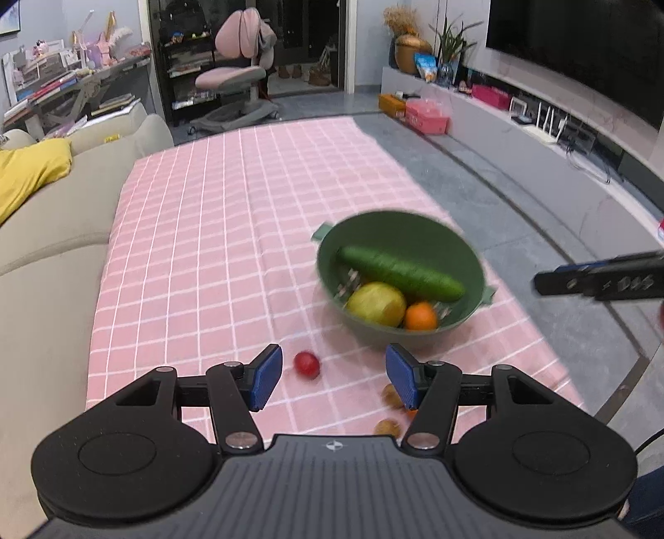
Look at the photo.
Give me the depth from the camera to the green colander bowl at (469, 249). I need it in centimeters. 35.8 centimeters
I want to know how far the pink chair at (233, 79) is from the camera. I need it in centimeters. 158.2 centimeters
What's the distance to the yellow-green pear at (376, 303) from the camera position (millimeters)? 325 millimeters
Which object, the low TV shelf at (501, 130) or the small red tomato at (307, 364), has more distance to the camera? the low TV shelf
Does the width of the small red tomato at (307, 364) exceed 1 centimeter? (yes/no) yes
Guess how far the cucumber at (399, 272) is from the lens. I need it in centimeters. 34.6 centimeters
